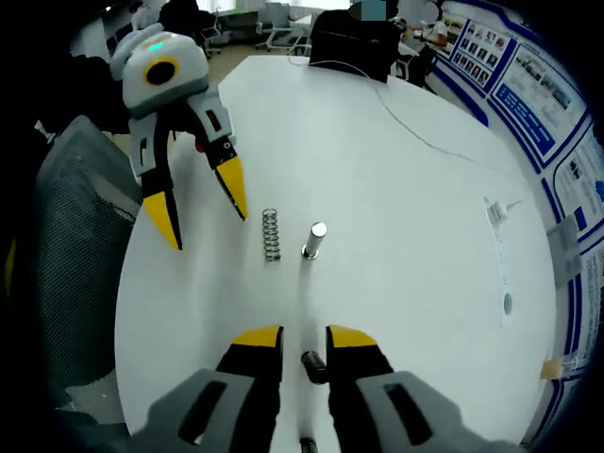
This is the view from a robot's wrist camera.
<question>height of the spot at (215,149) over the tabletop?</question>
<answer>3.3 inches</answer>
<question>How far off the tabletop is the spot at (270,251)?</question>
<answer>0.0 inches</answer>
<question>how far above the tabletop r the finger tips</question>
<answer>2.1 inches</answer>
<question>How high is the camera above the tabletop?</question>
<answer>7.5 inches</answer>
